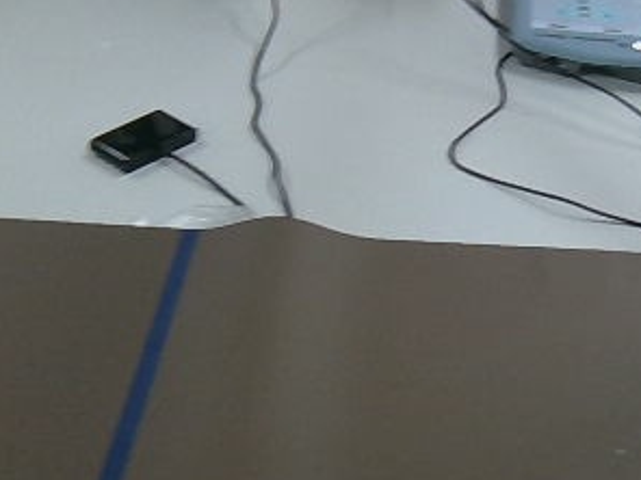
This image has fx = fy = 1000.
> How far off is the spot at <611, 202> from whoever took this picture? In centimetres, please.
The depth is 81.8 centimetres.
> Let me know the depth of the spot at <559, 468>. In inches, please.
Its depth is about 17.9 inches.
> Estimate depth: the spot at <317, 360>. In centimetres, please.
It's about 51.3 centimetres away.
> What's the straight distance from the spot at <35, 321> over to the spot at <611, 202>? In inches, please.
Close to 19.0 inches.
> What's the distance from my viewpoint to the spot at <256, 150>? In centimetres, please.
That's 86.7 centimetres.
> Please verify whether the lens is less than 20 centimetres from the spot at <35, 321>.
no
